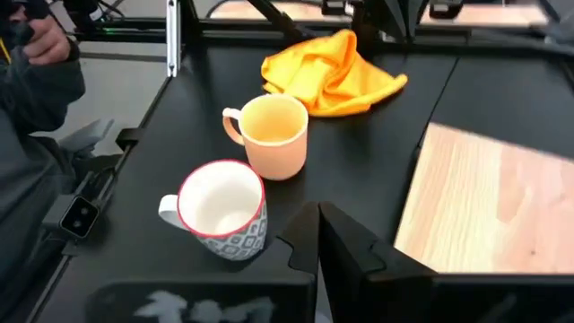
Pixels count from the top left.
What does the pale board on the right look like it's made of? Light-coloured wood
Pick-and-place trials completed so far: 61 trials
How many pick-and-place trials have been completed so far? So far, 61 trials have been completed.
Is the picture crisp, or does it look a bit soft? It looks a bit soft, without much fine detail.
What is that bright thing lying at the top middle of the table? It's a crumpled orange-yellow cloth.
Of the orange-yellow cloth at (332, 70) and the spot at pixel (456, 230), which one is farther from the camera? orange-yellow cloth at (332, 70)
